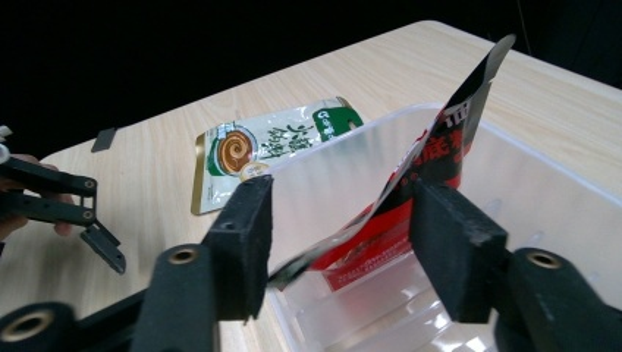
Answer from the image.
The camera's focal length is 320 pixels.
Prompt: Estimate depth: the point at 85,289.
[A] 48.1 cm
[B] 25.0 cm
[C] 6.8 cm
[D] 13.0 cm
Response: [B] 25.0 cm

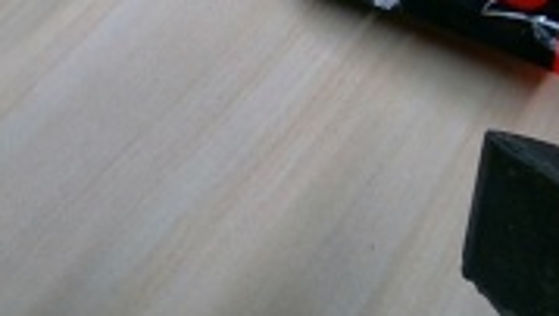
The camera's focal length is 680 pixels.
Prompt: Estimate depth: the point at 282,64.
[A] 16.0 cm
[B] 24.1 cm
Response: [A] 16.0 cm

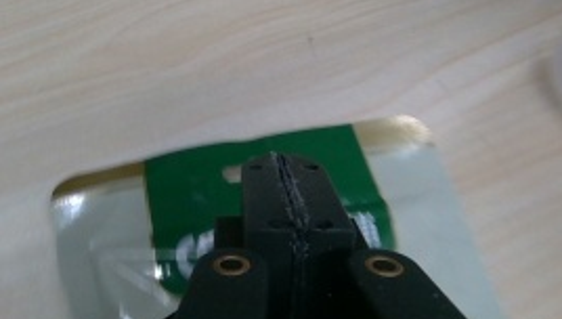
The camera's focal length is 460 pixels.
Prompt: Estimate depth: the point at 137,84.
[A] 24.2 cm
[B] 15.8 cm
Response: [B] 15.8 cm

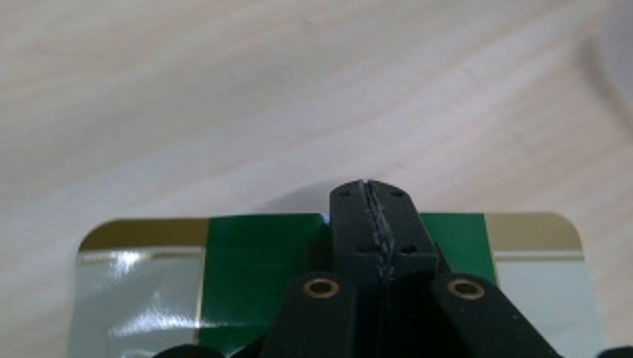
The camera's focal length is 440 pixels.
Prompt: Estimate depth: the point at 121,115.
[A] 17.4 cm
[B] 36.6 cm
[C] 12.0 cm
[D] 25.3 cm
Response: [C] 12.0 cm

